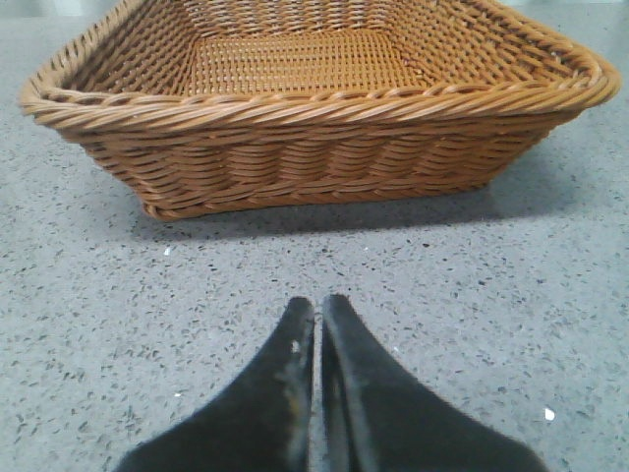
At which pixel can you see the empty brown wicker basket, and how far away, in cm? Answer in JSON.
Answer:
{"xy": [304, 128], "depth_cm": 18.6}

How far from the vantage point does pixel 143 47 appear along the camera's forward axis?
0.304 m

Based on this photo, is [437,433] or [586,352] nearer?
[437,433]

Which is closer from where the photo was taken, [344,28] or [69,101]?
[69,101]

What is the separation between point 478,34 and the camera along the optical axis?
0.297 m

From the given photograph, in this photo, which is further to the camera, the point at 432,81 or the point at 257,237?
the point at 432,81

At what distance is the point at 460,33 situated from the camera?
12.46 inches

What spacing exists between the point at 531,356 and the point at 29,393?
163 mm

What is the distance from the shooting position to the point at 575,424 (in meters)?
0.146

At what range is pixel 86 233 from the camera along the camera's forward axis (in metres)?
0.220

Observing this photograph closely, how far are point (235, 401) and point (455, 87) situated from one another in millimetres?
163

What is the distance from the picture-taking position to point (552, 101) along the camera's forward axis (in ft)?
0.613

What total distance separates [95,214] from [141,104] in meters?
0.080

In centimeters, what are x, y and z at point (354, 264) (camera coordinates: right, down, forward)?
(1.7, 2.0, 20.4)

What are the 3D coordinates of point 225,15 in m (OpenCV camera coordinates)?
(-0.080, -0.179, 0.435)

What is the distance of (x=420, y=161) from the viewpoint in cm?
22.0

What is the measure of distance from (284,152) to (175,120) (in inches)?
1.88

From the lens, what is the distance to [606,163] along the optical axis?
0.274m
